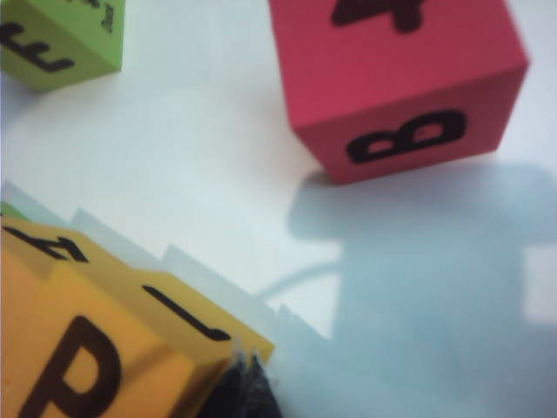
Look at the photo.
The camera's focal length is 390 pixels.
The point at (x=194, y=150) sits 6.4 in from the camera.
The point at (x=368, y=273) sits 5.0 in from the camera.
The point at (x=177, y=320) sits 4.3 in from the camera.
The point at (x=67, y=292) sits 4.0 in from the camera.
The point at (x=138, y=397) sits 3.5 in from the camera.
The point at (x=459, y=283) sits 4.6 in from the camera.
